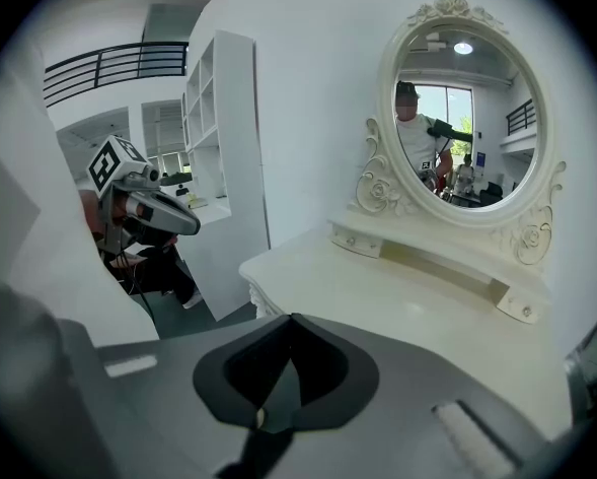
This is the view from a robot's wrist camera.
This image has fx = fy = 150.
Quick one: point (211, 283) or point (352, 175), which is farther out from the camera?
=> point (211, 283)
Quick one: point (190, 314) or point (211, 129), which is farther out from the camera?
=> point (190, 314)
Quick one: point (399, 210) or point (267, 303), which is farther out from the camera?
=> point (399, 210)
Camera distance of point (427, 208) in cm?
=> 38.5
Point (427, 208) is how far from point (211, 283) in cm?
=> 121.1
If you measured straight from point (352, 175) to point (267, 303) with a ruler, what would you get in cm?
=> 55.7
